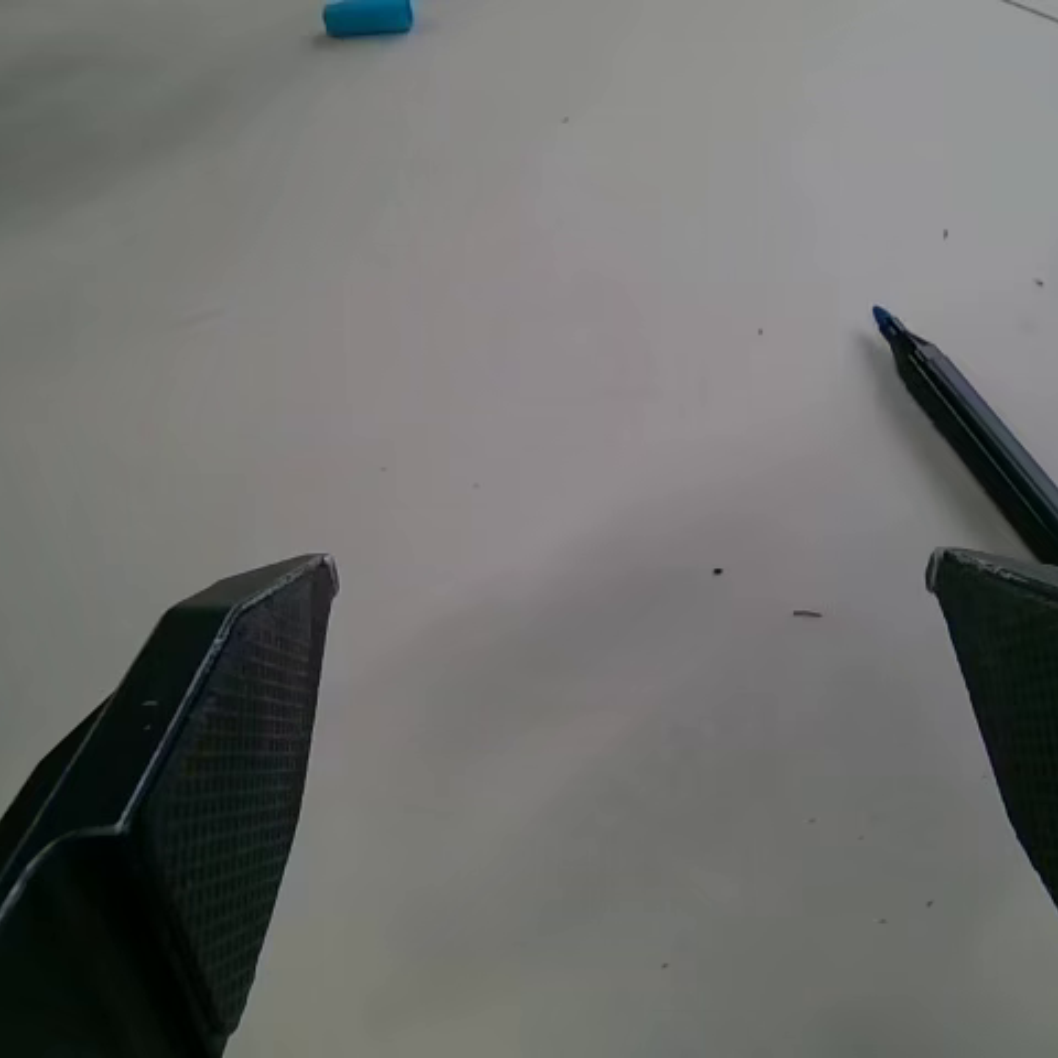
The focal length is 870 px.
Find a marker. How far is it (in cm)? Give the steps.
Location: (997, 459)
Edges: (973, 471), (1015, 436)
Size in the image = √((1015 - 973)² + (471 - 436)²) = 55 px
True size ≈ 1.2 cm
Distance = focal length × true size / size in the image = 870 × 1.2 / 55 = 19.0 cm
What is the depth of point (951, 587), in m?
0.10
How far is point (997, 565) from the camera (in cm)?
9.0
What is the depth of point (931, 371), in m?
0.20
